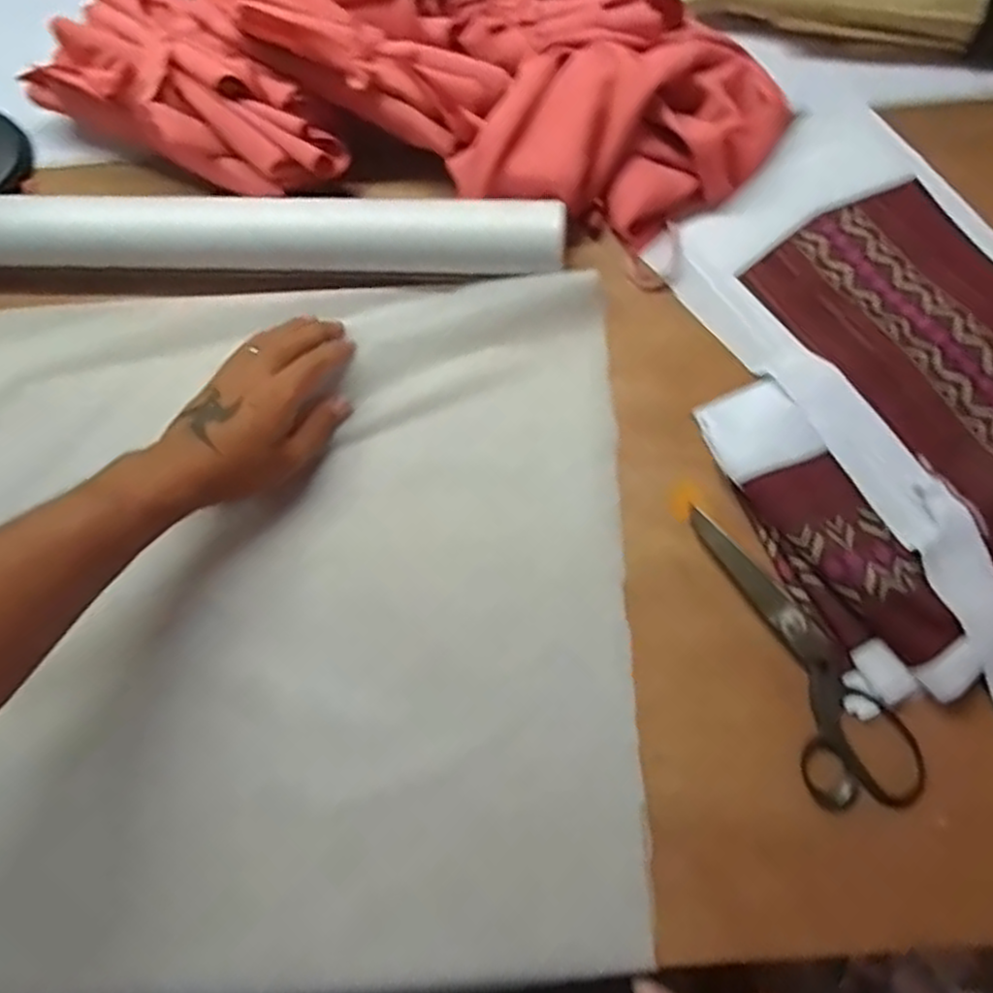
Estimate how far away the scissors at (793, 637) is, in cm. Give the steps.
Edges: (693, 503), (829, 810)
Actual size parallel to the image plane ≈ 21.4 cm
Apparent size = √((829 − 693)² + (810 − 503)²) = 336 px
Focal length ≈ 760 px
Depth = focal length × actual size / apparent size = 760 × 21.4 / 336 = 48.4 cm
